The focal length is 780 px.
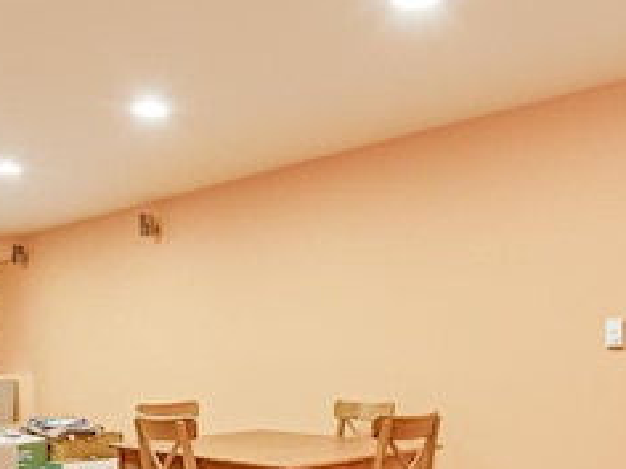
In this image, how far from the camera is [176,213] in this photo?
5621 millimetres

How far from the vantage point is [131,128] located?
13.5ft

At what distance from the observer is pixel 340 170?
454 cm

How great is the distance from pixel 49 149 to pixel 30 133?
316 mm

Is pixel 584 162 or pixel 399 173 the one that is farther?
pixel 399 173

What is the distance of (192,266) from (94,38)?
258 cm

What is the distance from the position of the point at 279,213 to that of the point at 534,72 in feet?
6.36

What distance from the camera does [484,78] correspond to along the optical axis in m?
3.41

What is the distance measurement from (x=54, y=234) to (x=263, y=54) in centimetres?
436

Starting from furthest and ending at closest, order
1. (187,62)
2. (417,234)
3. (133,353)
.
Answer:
(133,353), (417,234), (187,62)

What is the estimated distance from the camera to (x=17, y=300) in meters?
7.36

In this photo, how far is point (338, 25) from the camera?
9.56 ft

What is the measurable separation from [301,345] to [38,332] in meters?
3.44

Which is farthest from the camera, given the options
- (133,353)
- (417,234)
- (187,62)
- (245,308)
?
(133,353)

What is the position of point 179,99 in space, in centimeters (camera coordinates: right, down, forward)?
(-61, -59, 368)

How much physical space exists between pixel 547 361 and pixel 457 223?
32.8 inches

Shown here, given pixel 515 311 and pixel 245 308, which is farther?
pixel 245 308

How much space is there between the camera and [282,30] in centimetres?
296

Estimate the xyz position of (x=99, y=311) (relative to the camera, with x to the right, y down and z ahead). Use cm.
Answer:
(-174, 64, 627)

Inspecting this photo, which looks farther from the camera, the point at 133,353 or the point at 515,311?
the point at 133,353

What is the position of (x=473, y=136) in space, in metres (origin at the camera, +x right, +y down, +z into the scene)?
(0.78, -0.45, 3.94)

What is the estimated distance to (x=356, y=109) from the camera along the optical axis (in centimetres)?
382

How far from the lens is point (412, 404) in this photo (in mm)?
3986
